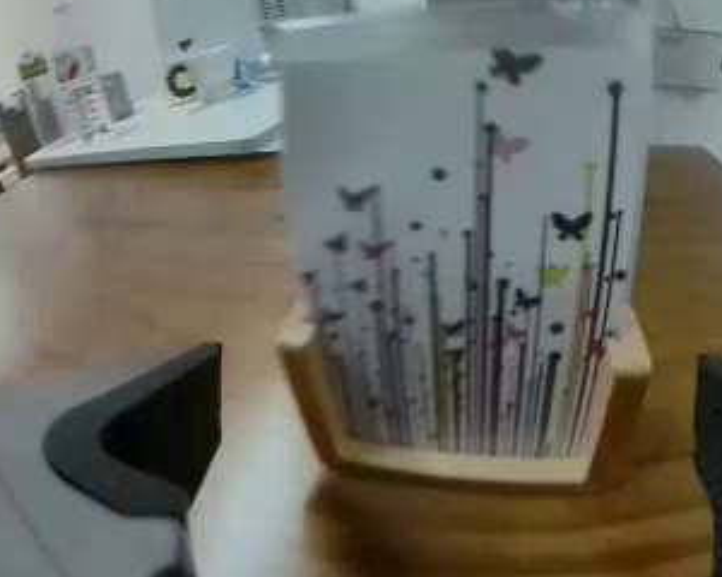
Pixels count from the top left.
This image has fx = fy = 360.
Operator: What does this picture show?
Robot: A white item printed with butterflies and colourful vertical lines sits in a light holder on a brown tabletop, with dark gripper jaws at the sides and a white counter behind.
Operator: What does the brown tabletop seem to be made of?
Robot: It seems to be made of wood or a wood-look material.
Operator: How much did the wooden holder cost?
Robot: The photo can't tell.
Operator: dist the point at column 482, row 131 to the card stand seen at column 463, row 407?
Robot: 9 cm.
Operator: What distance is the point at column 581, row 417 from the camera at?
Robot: 11 cm.
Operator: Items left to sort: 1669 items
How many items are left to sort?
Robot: 1669 items
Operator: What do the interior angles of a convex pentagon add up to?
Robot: They add up to 540 degrees.
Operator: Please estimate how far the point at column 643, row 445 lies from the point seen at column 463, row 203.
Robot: 13 cm.
